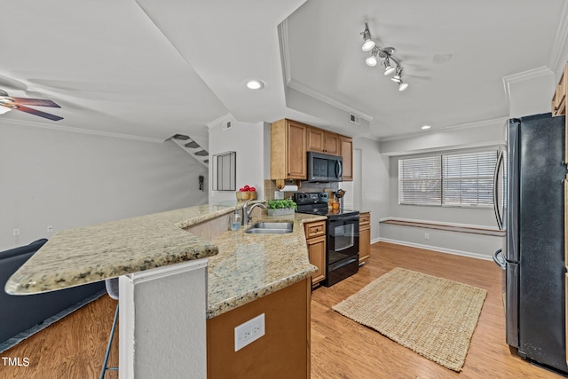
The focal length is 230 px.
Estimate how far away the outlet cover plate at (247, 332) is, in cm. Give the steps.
Edge pixels: (264, 314), (235, 351)
Physical size ≈ 17.2 cm
Size in pixels = √((264 − 235)² + (351 − 314)²) = 47 px
Depth = focal length × physical size / size in pixels = 230 × 17.2 / 47 = 84.2 cm
